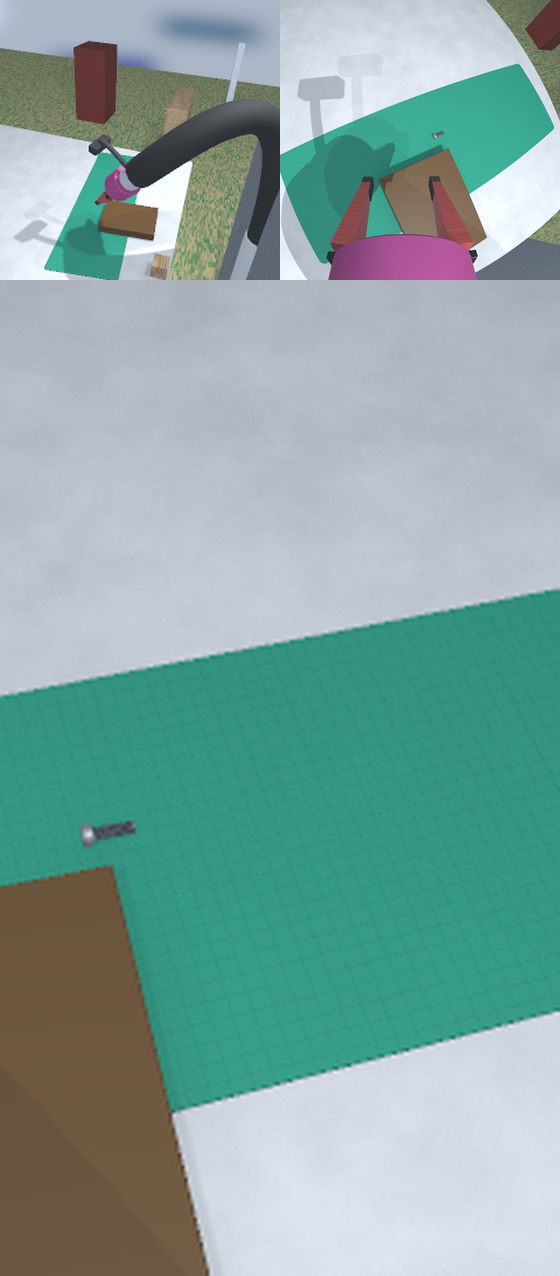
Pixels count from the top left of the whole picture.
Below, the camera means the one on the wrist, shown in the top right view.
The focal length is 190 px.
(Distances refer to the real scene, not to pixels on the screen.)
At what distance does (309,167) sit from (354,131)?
97mm

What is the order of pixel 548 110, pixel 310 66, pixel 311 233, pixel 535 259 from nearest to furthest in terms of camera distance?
pixel 311 233 → pixel 310 66 → pixel 548 110 → pixel 535 259

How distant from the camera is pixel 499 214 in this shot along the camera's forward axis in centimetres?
31.9

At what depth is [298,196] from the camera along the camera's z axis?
246 millimetres

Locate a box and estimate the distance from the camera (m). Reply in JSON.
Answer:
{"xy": [417, 199], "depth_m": 0.266}

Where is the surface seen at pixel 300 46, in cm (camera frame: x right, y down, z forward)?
(-25.9, -20.8, 30.9)

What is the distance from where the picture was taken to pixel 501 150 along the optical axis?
13.77 inches

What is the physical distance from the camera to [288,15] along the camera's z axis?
32.2 cm

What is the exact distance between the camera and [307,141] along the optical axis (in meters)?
0.273

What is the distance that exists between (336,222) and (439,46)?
0.407m

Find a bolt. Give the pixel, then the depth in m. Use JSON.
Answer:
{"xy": [437, 135], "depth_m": 0.318}

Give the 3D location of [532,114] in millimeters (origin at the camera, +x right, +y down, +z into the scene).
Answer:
(280, -61, 398)

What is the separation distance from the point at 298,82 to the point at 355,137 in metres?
0.166

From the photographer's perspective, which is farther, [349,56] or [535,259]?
[535,259]

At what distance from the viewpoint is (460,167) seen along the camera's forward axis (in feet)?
1.053

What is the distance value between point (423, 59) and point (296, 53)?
27.7 cm

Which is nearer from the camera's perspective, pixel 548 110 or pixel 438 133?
pixel 438 133

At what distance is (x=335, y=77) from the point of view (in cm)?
31.1

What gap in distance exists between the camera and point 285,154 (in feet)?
0.840
